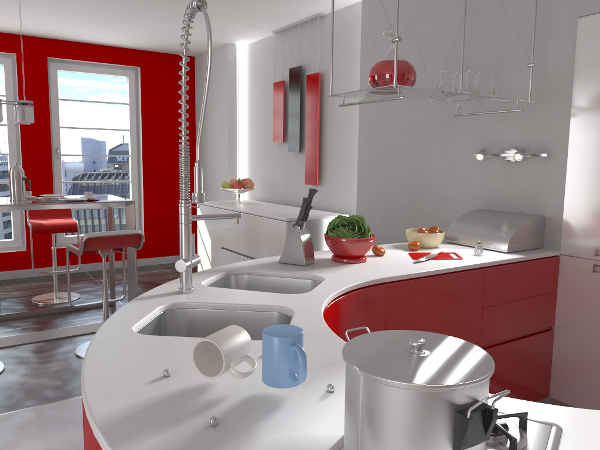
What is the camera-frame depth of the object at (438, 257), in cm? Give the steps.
Opposite edges: (410, 256), (460, 256)
Physical span parallel to the image plane ≈ 24.0 cm
Apparent span = 460 - 410 = 50 px
Focal length ≈ 520 px
Depth = focal length * physical span / apparent span = 520 * 24.0 / 50 = 249.6 cm
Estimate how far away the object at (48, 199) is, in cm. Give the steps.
Opposite edges: (35, 199), (62, 199)
Physical span parallel to the image plane ≈ 20.9 cm
Apparent span = 62 - 35 = 27 px
Depth = focal length * physical span / apparent span = 520 * 20.9 / 27 = 402.5 cm
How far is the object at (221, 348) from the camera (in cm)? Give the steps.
Opposite edges: (193, 361), (255, 361)
Physical span parallel to the image plane ≈ 12.5 cm
Apparent span = 255 - 193 = 62 px
Depth = focal length * physical span / apparent span = 520 * 12.5 / 62 = 104.8 cm
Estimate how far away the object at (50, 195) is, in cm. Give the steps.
Opposite edges: (38, 195), (66, 195)
Physical span parallel to the image plane ≈ 22.7 cm
Apparent span = 66 - 38 = 28 px
Depth = focal length * physical span / apparent span = 520 * 22.7 / 28 = 421.6 cm
